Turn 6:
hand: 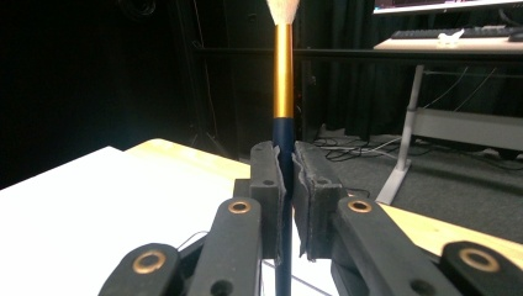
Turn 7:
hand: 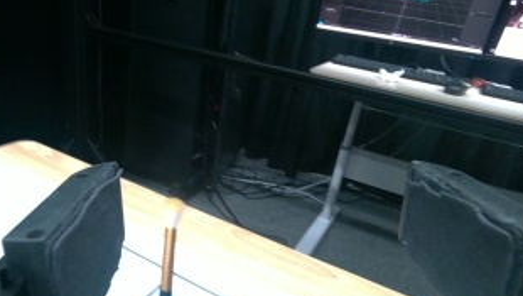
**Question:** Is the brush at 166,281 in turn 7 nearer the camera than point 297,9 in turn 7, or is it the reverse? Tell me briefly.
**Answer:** Looks like the brush at 166,281 in turn 7.

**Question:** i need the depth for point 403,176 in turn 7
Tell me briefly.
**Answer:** Somewhere near 166.1 cm.

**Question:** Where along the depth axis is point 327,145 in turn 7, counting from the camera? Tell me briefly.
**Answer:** The depth is 215.2 cm.

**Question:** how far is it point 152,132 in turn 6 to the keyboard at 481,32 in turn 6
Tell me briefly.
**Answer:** Looks like 148.1 cm.

